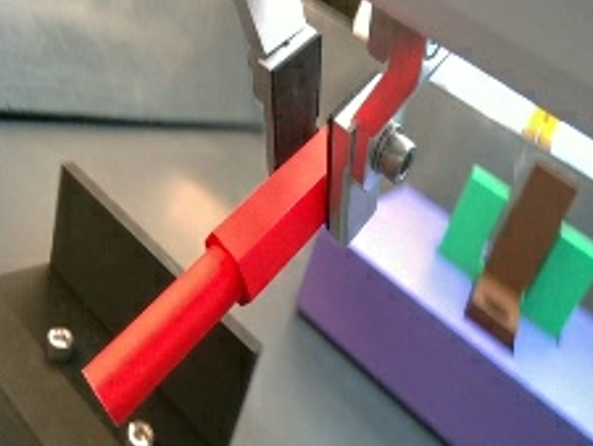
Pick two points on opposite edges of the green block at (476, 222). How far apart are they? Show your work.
True span ≈ 2.8 cm
Endpoints: (455, 214), (491, 228)
Span in pixels = sqrt((491 - 455)^2 + (228 - 214)^2) = 39 px
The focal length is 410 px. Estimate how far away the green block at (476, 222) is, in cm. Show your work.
Depth = focal length * true span / span in pixels = 410 * 2.8 / 39 = 29.4 cm
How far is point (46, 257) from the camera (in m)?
0.222
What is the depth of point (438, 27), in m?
0.071
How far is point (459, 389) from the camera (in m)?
0.243
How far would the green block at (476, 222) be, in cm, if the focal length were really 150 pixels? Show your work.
Depth = focal length * true span / span in pixels = 150 * 2.8 / 39 = 10.8 cm
